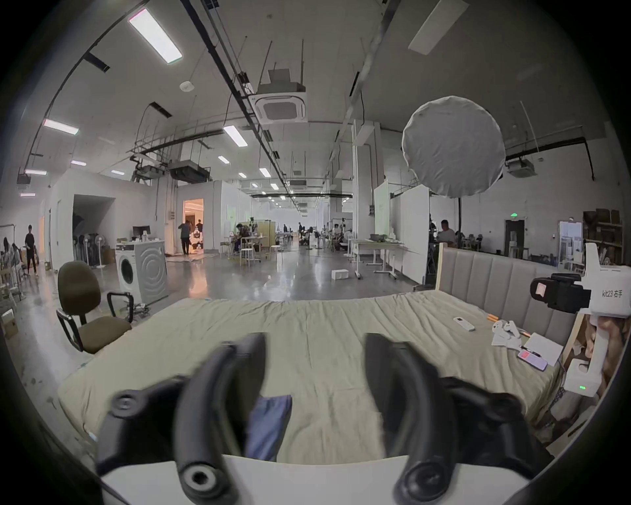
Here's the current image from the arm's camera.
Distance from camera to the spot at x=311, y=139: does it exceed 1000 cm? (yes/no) no
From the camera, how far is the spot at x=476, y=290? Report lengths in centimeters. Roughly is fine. roughly 90 cm
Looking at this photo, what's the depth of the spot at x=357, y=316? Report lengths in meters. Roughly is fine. roughly 0.97 m
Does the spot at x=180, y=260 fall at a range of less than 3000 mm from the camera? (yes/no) no
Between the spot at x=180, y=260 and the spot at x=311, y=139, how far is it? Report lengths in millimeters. roughly 6939 mm
